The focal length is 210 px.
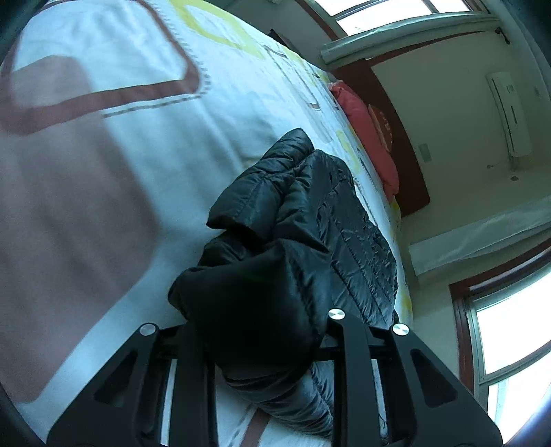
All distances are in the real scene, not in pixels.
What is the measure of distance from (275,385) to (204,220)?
0.112m

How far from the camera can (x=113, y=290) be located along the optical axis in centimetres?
8.2

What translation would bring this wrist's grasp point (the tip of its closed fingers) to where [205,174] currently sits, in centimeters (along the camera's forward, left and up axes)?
(2.3, 5.4, 7.3)

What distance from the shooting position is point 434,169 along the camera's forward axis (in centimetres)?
140.6

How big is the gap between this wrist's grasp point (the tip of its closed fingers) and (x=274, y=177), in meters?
0.072

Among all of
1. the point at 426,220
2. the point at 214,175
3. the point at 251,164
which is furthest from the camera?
the point at 426,220

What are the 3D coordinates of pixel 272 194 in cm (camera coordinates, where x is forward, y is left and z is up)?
(13.9, 0.2, 2.0)

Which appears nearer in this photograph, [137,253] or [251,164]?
[137,253]

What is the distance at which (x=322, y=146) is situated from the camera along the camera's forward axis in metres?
0.425

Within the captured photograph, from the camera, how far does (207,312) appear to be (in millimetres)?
72

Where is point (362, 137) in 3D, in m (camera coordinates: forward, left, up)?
(1.122, -0.519, 0.523)

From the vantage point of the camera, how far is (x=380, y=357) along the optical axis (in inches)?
2.43

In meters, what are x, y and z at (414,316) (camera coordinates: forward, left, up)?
(0.879, -0.734, -0.486)

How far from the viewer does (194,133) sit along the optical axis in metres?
0.155

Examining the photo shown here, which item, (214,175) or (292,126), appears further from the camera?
(292,126)

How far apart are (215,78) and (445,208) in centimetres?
193.7

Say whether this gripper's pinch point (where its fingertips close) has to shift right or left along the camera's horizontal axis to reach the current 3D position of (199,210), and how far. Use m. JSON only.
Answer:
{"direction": "left", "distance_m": 0.053}

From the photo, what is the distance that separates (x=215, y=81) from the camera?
0.197 m

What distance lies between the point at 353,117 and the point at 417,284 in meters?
1.062

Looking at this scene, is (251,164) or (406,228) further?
(406,228)

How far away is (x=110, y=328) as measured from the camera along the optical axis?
0.073 meters

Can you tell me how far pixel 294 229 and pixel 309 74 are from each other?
2.913 ft

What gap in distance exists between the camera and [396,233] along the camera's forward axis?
109.2cm

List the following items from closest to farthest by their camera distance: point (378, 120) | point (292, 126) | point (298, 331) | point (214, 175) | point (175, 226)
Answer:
point (298, 331) → point (175, 226) → point (214, 175) → point (292, 126) → point (378, 120)

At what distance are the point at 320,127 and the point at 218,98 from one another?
33.6cm

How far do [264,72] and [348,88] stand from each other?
1.178 metres

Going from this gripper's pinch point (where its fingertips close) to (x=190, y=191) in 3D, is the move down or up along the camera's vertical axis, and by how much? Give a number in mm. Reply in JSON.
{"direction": "up", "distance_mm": 58}
